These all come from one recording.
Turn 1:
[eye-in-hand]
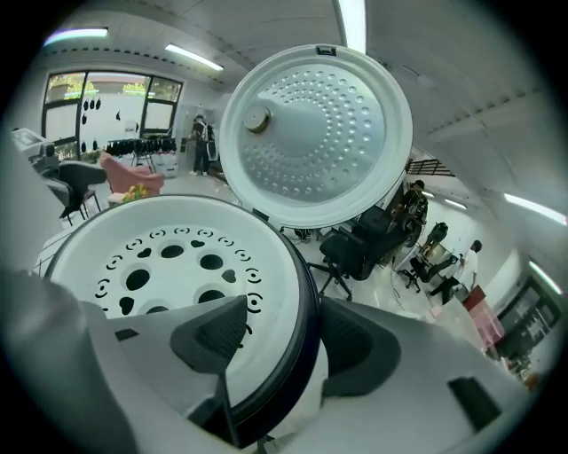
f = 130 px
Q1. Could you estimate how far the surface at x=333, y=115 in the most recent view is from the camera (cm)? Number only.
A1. 13

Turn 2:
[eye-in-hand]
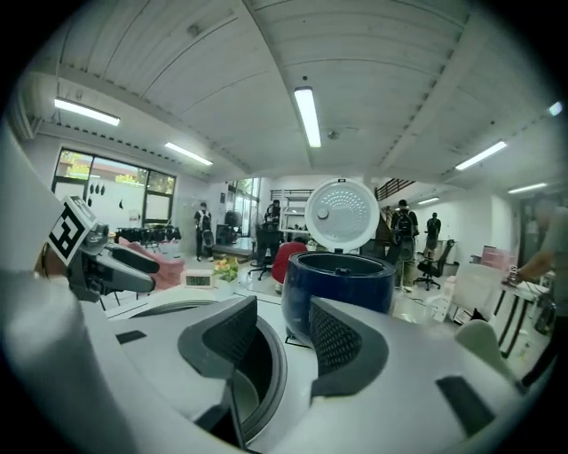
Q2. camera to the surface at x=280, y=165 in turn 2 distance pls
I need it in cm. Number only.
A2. 360

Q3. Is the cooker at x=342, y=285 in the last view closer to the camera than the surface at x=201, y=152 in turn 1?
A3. Yes.

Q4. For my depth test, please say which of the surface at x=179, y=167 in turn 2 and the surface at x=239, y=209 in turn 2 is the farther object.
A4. surface at x=239, y=209 in turn 2

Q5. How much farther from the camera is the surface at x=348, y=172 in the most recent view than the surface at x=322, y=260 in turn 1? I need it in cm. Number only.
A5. 132

